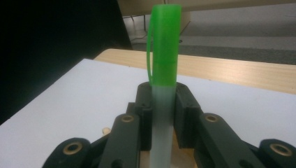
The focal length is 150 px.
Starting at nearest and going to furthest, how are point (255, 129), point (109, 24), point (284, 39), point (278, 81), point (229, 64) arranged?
point (255, 129)
point (278, 81)
point (229, 64)
point (109, 24)
point (284, 39)

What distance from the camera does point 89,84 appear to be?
1.236ft

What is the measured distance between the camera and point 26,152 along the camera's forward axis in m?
0.27

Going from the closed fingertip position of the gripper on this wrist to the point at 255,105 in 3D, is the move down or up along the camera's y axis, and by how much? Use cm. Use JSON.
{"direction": "down", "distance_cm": 2.6}

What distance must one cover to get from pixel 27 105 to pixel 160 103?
43.1 centimetres

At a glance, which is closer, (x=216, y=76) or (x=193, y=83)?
(x=193, y=83)

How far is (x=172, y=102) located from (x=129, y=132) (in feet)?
0.11

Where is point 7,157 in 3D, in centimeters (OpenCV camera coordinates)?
(-25.4, 13.3, 27.4)

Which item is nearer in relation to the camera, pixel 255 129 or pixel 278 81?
pixel 255 129

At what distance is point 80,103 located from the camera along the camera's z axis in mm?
333

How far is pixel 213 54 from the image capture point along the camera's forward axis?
57.50 inches

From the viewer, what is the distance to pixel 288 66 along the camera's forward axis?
28.6 centimetres

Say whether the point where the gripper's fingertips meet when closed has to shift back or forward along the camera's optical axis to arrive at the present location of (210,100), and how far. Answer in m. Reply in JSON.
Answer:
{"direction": "forward", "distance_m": 0.139}

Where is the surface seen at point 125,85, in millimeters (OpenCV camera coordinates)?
(-48, 4, 336)

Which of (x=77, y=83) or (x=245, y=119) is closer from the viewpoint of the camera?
(x=245, y=119)

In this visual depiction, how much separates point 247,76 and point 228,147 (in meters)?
0.30

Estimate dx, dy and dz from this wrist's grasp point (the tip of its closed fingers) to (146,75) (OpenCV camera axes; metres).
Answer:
(-0.012, -0.026, 0.234)

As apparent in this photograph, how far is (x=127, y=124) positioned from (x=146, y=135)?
0.048 ft

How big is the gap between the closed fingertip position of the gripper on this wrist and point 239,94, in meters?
0.19

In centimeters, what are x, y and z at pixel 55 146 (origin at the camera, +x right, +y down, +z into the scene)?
(-16.3, 10.9, 26.6)

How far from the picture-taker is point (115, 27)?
1211 millimetres

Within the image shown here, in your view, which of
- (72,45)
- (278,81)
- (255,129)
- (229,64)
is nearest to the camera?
(255,129)

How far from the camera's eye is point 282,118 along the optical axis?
201mm

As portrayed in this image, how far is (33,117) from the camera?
338 millimetres

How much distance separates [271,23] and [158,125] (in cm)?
206.1

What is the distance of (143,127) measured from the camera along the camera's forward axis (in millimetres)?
74

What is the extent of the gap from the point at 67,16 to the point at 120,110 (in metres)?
0.81
